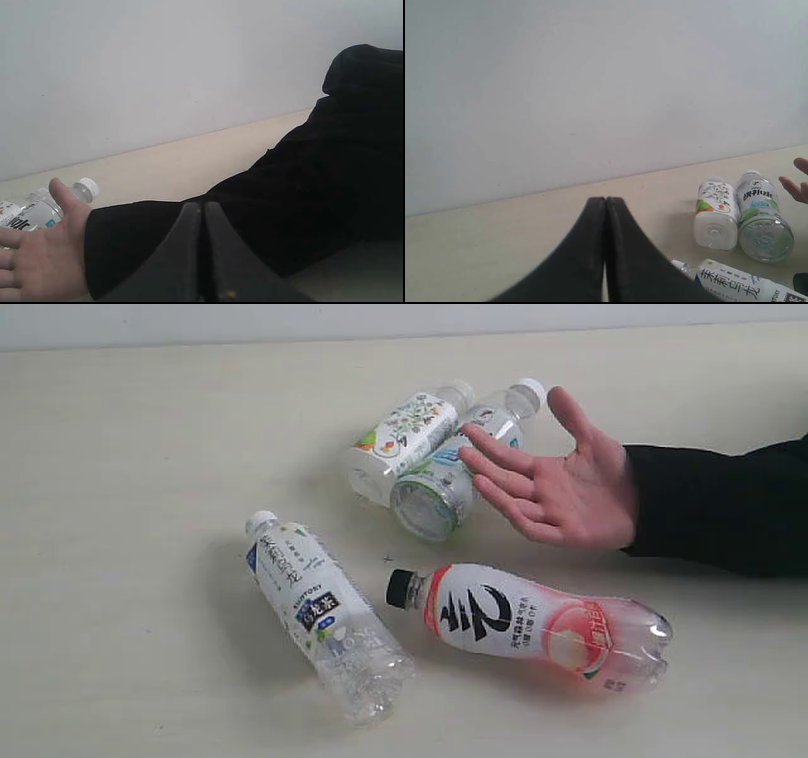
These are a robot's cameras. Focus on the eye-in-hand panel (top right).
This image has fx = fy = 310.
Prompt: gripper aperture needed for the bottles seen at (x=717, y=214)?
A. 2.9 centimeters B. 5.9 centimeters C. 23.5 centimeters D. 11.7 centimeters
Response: B. 5.9 centimeters

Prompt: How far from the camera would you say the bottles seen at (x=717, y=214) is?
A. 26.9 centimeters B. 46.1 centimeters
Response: B. 46.1 centimeters

